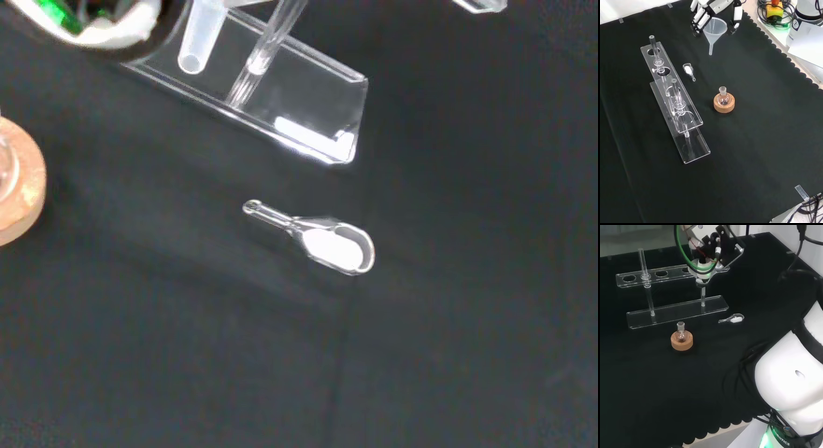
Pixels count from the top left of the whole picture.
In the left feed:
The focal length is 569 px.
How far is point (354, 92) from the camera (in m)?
0.51
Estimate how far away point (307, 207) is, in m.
0.45
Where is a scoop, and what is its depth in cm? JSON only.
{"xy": [323, 239], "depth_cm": 43.2}
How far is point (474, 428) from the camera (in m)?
0.44
